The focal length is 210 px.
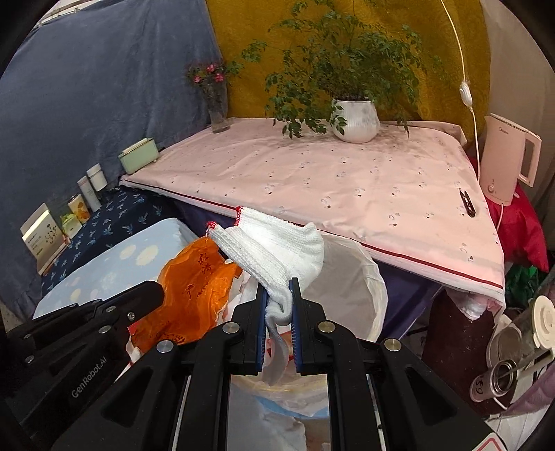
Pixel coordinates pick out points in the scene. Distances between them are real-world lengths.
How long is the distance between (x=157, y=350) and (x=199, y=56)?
1.30 m

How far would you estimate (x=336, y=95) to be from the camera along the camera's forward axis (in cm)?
57.8

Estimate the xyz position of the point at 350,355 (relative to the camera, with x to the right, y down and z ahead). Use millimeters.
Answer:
(24, 41, 62)

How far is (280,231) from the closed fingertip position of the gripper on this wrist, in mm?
38

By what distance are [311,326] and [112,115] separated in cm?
120.7

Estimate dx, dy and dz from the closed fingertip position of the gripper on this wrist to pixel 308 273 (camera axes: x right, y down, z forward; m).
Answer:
(0.018, -0.011, 0.002)

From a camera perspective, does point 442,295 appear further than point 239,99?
No

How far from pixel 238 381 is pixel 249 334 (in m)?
0.17

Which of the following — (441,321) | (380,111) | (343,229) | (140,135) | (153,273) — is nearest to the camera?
(343,229)

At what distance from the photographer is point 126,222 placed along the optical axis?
691 mm

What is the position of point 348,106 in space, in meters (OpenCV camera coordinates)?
(0.199, -0.361, 0.514)

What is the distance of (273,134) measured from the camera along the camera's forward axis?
0.78 meters

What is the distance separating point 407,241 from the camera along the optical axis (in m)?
0.27

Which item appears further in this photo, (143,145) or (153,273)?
(143,145)

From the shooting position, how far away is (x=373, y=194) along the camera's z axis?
0.38m

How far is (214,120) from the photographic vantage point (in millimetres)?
1012

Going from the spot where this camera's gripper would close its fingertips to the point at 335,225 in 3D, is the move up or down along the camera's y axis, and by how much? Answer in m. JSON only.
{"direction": "up", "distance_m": 0.048}

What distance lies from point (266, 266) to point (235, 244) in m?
0.02

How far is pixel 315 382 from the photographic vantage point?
17.9cm

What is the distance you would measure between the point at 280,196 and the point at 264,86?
81.5 cm

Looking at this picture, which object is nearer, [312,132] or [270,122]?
[312,132]

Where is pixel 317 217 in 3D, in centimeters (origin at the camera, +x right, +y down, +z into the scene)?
(6.4, -2.6, 34.8)

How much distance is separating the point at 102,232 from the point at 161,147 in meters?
0.63

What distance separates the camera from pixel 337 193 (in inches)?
15.72

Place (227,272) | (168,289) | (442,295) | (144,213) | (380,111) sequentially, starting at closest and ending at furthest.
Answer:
(168,289) < (227,272) < (442,295) < (380,111) < (144,213)

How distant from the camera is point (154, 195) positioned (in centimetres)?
77.7

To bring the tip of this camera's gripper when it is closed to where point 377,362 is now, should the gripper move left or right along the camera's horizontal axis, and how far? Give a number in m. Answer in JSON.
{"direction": "right", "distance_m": 0.035}
